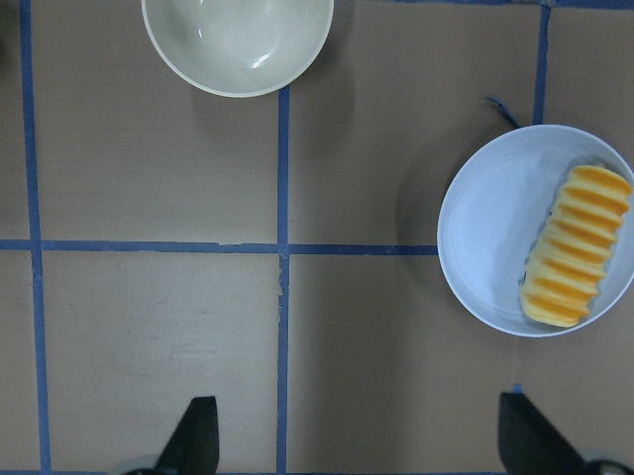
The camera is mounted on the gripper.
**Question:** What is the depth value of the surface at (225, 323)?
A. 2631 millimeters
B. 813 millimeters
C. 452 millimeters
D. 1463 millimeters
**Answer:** C

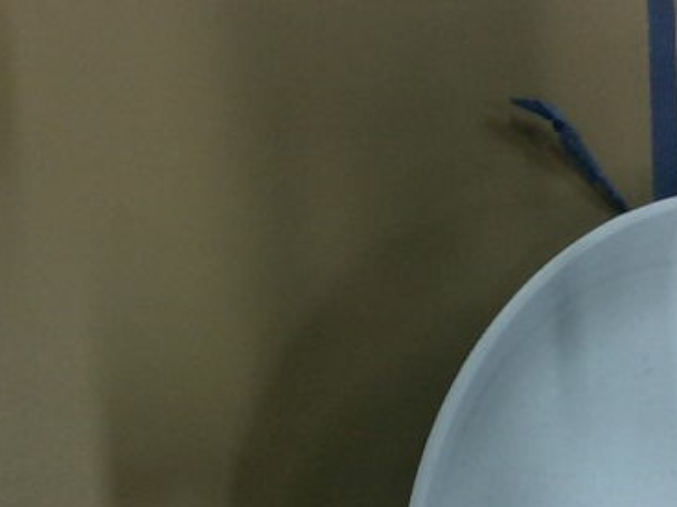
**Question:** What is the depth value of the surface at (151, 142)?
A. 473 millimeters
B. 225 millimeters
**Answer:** B

